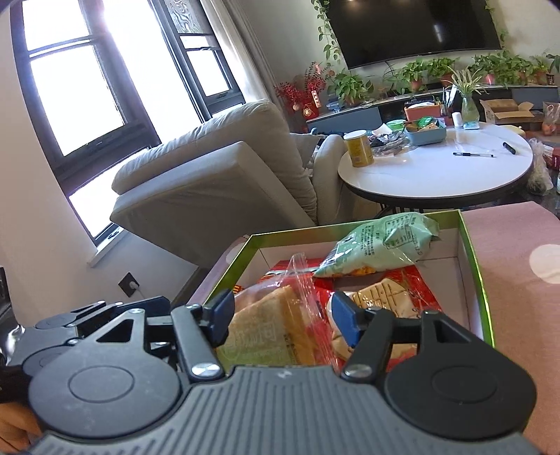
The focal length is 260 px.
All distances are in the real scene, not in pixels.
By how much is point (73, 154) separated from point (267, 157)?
0.974 metres

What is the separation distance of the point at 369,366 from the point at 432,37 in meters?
2.637

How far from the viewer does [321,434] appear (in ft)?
0.121

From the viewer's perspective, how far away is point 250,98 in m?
2.099

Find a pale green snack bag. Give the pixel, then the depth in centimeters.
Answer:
(389, 242), 22.0 centimeters

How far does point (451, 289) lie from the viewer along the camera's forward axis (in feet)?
0.780

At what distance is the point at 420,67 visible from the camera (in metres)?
1.660

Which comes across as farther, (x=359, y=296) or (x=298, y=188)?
(x=298, y=188)

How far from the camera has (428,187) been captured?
0.604 m

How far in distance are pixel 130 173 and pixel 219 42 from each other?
1914 millimetres

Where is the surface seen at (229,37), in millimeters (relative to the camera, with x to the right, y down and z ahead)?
(-469, -1713, 1769)

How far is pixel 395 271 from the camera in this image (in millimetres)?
225

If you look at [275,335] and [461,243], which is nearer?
[275,335]

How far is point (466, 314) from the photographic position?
0.204 m

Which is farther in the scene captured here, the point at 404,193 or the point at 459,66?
the point at 459,66

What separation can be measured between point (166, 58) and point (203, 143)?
1.533m

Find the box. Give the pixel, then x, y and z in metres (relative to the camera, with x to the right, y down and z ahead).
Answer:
[474, 266], at (0.167, 0.030, 0.180)

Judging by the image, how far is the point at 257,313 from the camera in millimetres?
206

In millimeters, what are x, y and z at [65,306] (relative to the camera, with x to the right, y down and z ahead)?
(-852, 287, 721)
